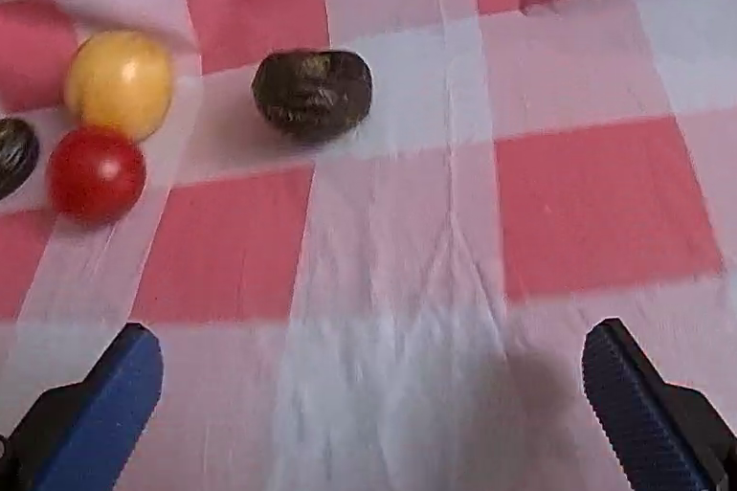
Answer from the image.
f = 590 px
If the photo were rotated 90 degrees clockwise, which would be further right: the smaller dark fruit seen at <1, 157> or the yellow fruit seen at <119, 83>?
the yellow fruit
Which way would a fan aimed from the smaller dark fruit seen at <1, 157> at the yellow fruit seen at <119, 83> push the air, left or right as seen by the camera?
right
If the larger dark wrinkled fruit seen at <312, 98> were pushed sideways until it fit snugly against the smaller dark fruit seen at <1, 157>, which way would it travel in the photo, right or left?
left
For the longest reach from an image edge to the red cherry tomato seen at <97, 174>, should the arm enter from the right or left edge?
right
If the yellow fruit seen at <119, 83> and the larger dark wrinkled fruit seen at <312, 98> are sorted by x with reverse=True, which ends up last, the yellow fruit seen at <119, 83> or the larger dark wrinkled fruit seen at <312, 98>?
the yellow fruit
